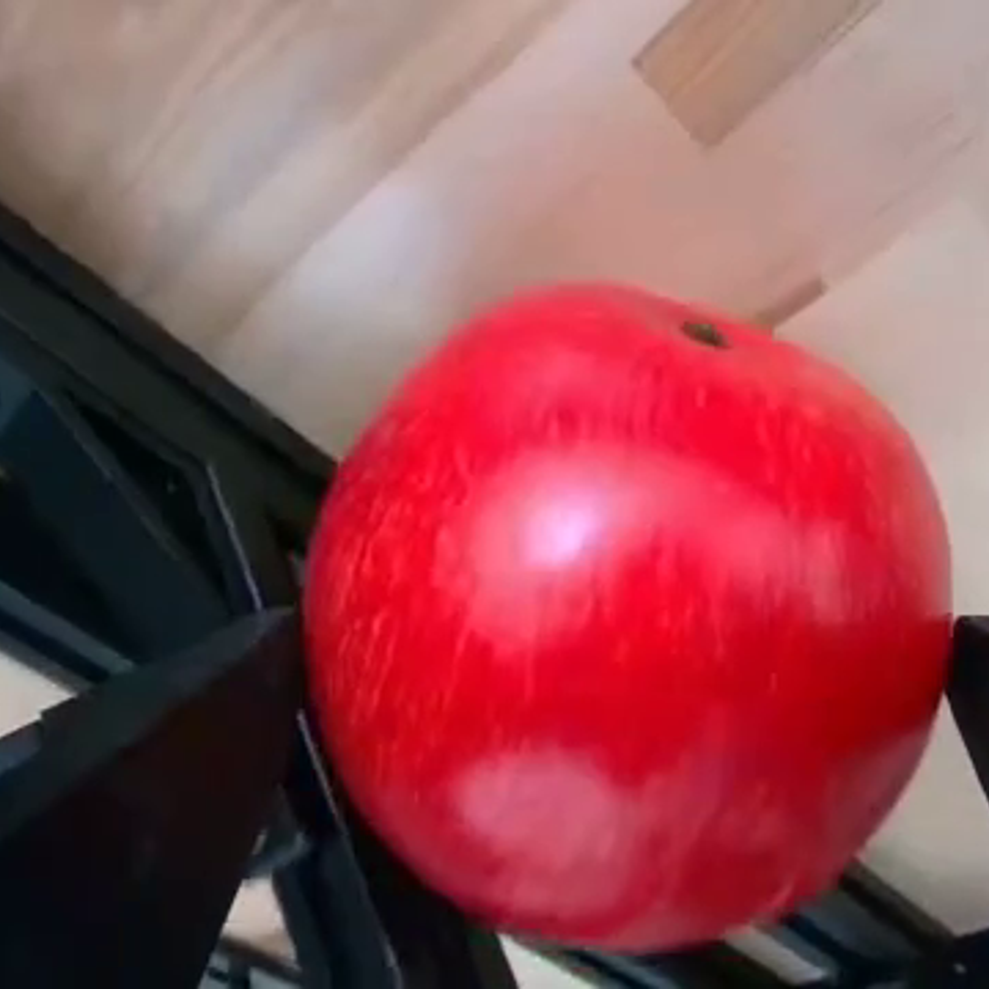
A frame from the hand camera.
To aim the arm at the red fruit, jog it 0.3cm to the left and 1.8cm up.
